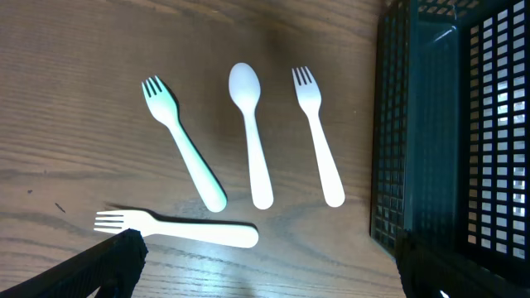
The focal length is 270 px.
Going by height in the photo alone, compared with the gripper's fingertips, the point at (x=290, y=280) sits lower.
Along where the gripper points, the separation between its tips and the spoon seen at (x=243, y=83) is 220mm.
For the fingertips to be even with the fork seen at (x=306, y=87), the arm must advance 225mm.
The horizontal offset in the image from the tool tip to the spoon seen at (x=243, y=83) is 24mm left.
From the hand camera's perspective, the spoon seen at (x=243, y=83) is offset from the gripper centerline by 9mm up.
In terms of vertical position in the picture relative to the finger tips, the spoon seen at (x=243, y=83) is further up.
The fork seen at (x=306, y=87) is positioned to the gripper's right.
